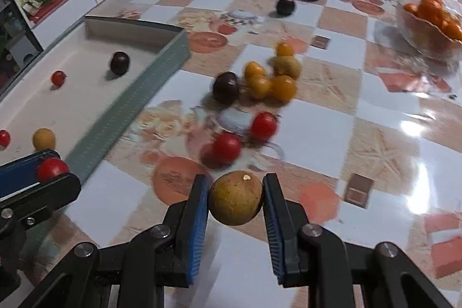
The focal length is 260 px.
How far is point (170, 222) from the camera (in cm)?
8.8
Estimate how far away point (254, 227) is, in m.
0.164
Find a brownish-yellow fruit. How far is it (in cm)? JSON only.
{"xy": [234, 199], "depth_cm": 10.3}
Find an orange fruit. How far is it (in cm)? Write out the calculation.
Location: (283, 84)
Opposite edges: (273, 79), (293, 96)
Span in the image = sqrt((293 - 273)^2 + (96 - 79)^2) = 26 px
Real span ≈ 2.3 cm
Depth = focal length * real span / span in the image = 260 * 2.3 / 26 = 23.0 cm
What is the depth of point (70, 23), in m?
1.503
